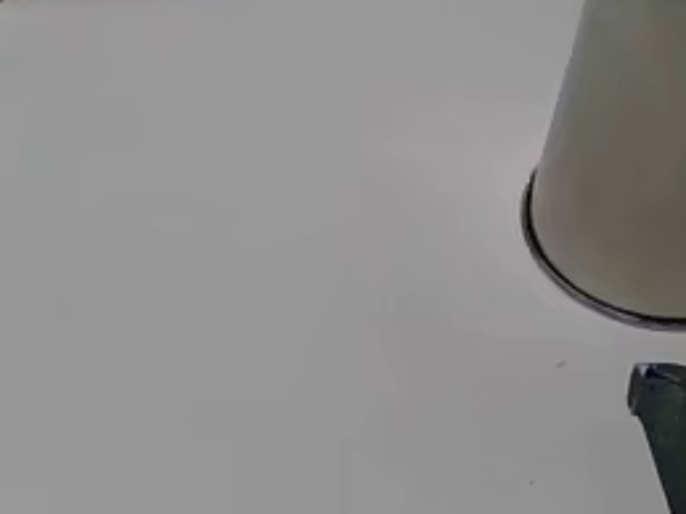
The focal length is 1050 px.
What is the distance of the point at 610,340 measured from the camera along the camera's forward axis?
22.4 cm

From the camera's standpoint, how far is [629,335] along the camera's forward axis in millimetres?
225

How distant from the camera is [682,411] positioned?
10.1cm

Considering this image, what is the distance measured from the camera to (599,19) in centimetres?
19.5

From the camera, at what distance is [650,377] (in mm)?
109

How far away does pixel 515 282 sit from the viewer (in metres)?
0.235

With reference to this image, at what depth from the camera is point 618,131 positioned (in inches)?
7.97

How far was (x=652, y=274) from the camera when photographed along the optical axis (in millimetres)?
219
